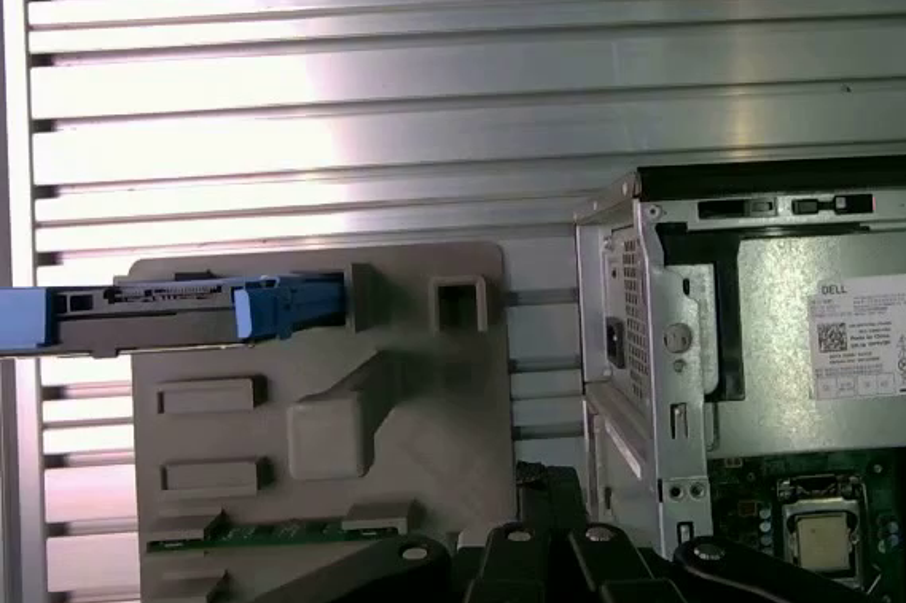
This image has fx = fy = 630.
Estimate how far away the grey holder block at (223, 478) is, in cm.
35.7
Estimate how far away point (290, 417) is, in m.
0.23
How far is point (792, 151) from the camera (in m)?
0.38
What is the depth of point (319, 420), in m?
0.23
